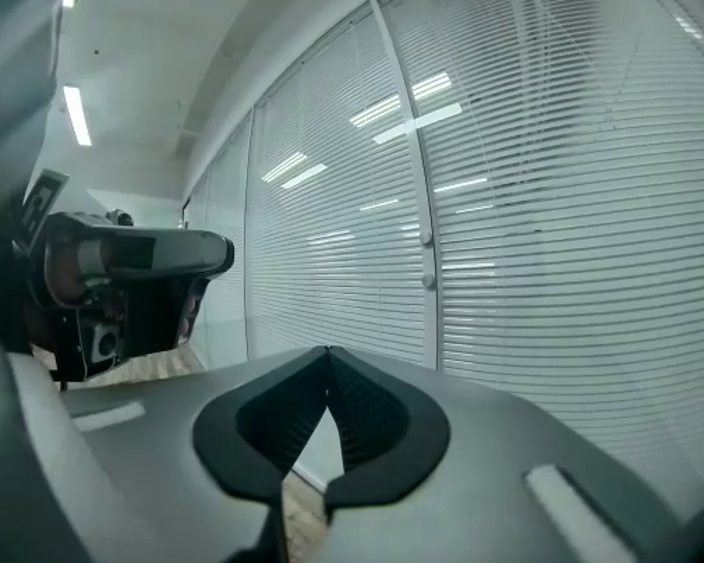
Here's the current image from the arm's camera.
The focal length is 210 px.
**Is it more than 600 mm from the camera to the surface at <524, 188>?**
no

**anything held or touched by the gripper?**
The gripper isn't holding anything; its fingertips just meet each other.

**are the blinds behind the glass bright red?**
No, they're white or pale grey.

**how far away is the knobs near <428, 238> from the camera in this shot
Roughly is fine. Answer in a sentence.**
The distance between the lens and the knobs near <428, 238> is 481 mm.

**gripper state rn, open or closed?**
The gripper is closed, with its fingertips together.

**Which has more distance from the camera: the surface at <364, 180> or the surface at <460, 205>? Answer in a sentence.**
Of the surface at <460, 205> and the surface at <364, 180>, the more remote from the camera is the surface at <364, 180>.

